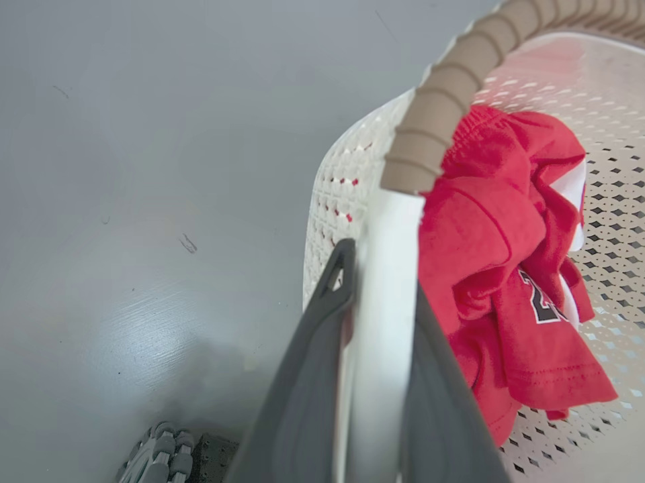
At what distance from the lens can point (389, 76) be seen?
1.259ft

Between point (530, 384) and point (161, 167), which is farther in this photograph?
point (161, 167)

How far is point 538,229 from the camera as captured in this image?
12.5 centimetres

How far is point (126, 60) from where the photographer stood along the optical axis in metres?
0.33

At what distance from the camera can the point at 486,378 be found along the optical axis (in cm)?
16.1

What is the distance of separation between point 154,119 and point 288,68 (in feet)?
0.50

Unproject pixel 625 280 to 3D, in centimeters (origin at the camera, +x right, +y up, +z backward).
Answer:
(23.5, -3.1, -22.8)

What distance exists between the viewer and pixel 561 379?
0.488 feet

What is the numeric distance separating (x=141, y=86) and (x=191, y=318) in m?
0.26

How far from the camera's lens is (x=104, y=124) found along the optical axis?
34.2 cm

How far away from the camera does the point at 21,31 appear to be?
0.31 meters

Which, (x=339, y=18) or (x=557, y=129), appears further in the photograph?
(x=339, y=18)

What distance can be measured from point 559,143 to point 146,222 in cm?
38.1

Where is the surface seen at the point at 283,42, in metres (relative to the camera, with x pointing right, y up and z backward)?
(-0.043, 0.220, -0.358)

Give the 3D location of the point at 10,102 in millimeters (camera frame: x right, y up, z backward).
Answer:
(-294, 131, -319)

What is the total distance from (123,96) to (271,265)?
0.23m

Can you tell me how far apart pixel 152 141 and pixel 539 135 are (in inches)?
13.97

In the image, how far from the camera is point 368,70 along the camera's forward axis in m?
0.38

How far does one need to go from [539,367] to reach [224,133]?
1.165ft

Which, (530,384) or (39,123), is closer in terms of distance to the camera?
(530,384)

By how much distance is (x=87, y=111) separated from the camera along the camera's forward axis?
33.7 centimetres
